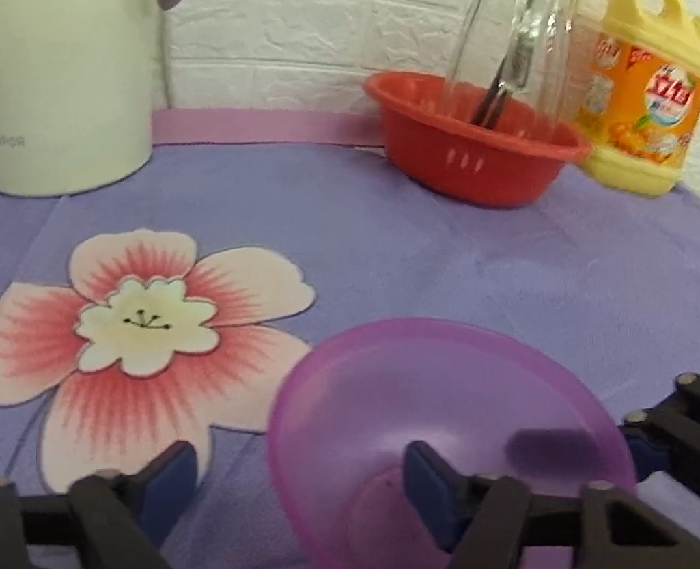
Prompt: Say whether point <466, 281> is located less than 20 in from the camera that shot this.
Response: Yes.

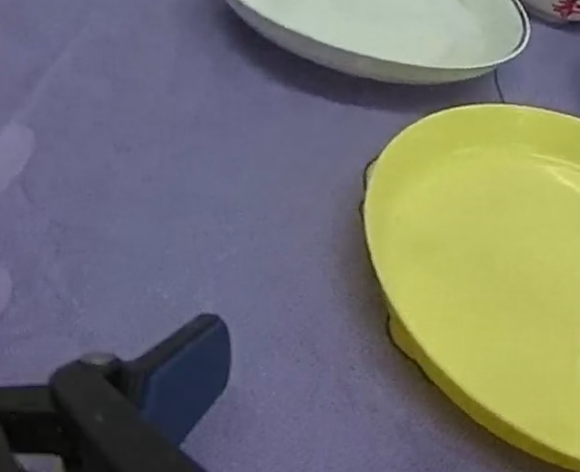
Prompt: Say whether point <507, 332> is located less than 5 in from the camera that shot this.
Response: No.

